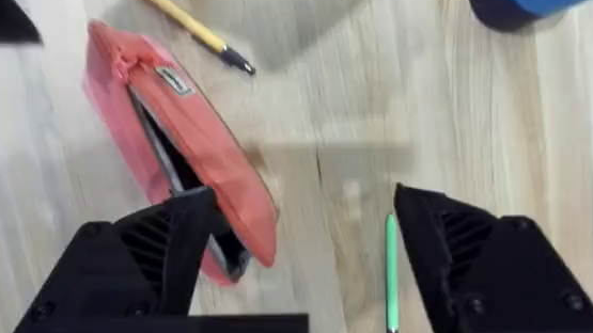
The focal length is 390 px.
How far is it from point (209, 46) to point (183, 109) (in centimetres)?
9.4

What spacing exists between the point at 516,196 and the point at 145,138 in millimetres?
351

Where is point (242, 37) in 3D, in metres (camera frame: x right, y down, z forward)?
(-0.050, -0.118, 0.359)

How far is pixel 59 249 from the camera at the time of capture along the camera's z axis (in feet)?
1.20

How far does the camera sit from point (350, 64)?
36.8cm

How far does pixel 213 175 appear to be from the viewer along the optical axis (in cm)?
28.1

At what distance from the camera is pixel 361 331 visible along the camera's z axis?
1.289 ft

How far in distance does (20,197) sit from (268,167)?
22.6 cm

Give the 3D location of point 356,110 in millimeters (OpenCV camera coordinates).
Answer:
(57, -53, 372)

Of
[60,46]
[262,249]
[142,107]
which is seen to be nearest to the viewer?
[142,107]

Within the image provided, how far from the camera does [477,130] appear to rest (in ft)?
1.25

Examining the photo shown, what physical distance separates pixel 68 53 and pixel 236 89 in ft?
0.49

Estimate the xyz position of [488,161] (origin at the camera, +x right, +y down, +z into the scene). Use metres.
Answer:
(0.191, -0.005, 0.385)

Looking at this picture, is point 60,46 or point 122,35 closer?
point 122,35

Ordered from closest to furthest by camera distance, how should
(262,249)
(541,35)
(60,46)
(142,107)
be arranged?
1. (142,107)
2. (262,249)
3. (60,46)
4. (541,35)

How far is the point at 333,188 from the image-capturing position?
1.237 feet

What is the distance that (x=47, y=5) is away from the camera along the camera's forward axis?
1.136 feet

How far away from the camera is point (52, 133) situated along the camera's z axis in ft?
1.17

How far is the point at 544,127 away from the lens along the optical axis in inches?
15.20

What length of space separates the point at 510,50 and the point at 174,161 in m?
0.33

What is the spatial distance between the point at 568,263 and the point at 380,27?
0.31 metres

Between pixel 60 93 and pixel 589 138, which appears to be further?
pixel 589 138

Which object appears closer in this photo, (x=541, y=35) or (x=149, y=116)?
(x=149, y=116)
